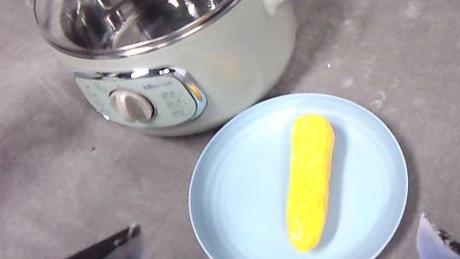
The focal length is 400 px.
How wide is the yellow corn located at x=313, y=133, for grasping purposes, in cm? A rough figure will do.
~3 cm.
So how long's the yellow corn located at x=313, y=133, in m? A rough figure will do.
~0.13 m.
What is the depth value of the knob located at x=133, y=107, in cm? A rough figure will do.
~36 cm.
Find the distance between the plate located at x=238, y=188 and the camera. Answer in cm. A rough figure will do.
~39 cm.
